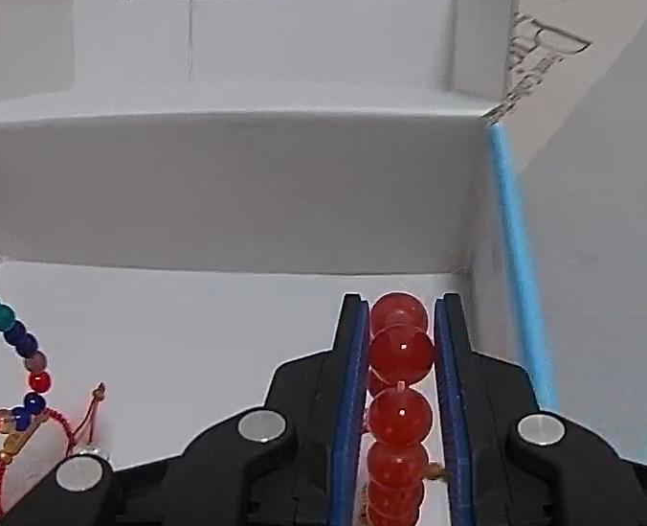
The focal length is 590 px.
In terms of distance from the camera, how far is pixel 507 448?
7.6 centimetres

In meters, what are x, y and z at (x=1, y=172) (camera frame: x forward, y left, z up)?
(0.308, 0.191, 0.045)

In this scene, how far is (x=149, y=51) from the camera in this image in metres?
0.478

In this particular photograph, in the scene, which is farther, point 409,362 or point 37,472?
point 37,472

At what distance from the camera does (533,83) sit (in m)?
0.466

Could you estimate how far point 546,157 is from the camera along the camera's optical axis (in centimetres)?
40.3

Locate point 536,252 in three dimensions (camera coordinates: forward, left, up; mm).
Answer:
(350, -131, 5)

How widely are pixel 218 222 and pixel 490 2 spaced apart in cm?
19.3

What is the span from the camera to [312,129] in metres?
0.268

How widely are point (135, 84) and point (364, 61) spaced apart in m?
0.205

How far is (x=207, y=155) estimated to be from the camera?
0.286 m

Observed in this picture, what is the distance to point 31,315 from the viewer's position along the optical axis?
0.351 meters

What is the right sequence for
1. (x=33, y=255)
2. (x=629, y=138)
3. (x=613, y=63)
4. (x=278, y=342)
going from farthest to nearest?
(x=613, y=63) → (x=629, y=138) → (x=33, y=255) → (x=278, y=342)

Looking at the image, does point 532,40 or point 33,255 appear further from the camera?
point 532,40

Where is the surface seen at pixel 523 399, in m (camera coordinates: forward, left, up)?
(0.087, -0.030, -0.022)

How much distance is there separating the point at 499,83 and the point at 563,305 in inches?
5.52

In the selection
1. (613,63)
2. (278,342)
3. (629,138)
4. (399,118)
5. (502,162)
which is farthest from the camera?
(613,63)

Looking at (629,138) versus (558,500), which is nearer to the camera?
(558,500)

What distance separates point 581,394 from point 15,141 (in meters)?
0.333

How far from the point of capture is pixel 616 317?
1.029 ft

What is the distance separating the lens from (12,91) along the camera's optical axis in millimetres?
389

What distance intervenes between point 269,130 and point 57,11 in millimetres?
311

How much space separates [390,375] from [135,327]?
25.8 cm
